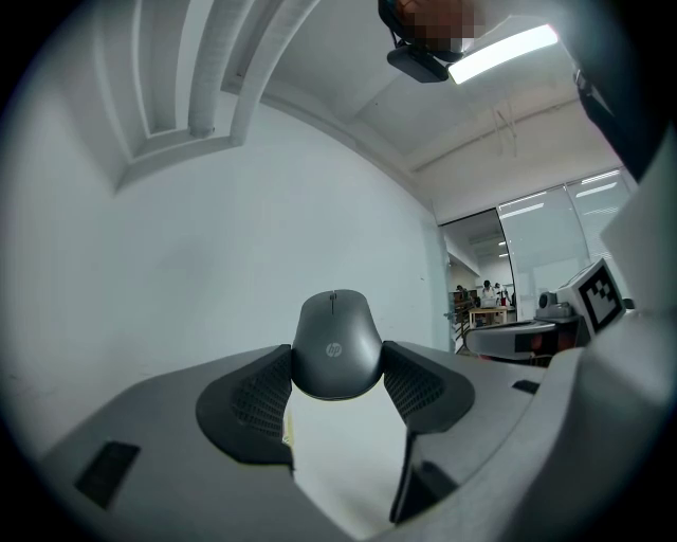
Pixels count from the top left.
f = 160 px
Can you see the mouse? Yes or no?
yes
